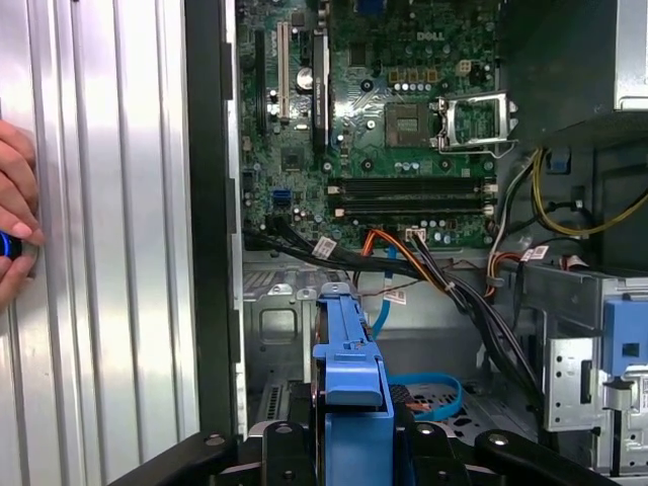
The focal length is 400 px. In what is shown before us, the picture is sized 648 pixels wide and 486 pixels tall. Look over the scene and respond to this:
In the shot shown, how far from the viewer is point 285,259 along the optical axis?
394 millimetres

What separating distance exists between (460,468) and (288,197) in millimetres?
306

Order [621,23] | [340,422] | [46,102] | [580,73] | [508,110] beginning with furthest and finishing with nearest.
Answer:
1. [46,102]
2. [508,110]
3. [580,73]
4. [621,23]
5. [340,422]

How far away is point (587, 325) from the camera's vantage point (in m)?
0.27

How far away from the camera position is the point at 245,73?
0.37m

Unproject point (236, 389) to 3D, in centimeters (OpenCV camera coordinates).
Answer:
(-5.1, 8.4, 23.9)

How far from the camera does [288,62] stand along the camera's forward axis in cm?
36.4

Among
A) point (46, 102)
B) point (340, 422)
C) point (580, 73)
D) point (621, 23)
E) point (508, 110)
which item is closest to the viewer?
point (340, 422)

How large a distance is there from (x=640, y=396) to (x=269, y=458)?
0.27 metres

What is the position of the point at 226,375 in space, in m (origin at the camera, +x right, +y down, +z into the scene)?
(-0.056, 0.073, 0.233)

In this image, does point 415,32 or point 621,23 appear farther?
point 415,32

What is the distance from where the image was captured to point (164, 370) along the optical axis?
1.334ft

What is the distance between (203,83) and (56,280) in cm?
29.4

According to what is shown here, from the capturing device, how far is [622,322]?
9.64 inches

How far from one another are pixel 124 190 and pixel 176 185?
0.05 m

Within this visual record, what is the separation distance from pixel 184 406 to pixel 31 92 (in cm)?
34.5

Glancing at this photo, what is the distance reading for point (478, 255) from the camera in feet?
1.32

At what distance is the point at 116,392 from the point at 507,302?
39.1 centimetres

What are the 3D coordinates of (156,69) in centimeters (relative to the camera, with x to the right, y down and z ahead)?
(-16.2, -17.6, 38.9)

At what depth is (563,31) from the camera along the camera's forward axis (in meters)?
0.29

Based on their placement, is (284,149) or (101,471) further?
(101,471)

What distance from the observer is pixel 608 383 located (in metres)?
0.26

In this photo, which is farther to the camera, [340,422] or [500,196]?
[500,196]
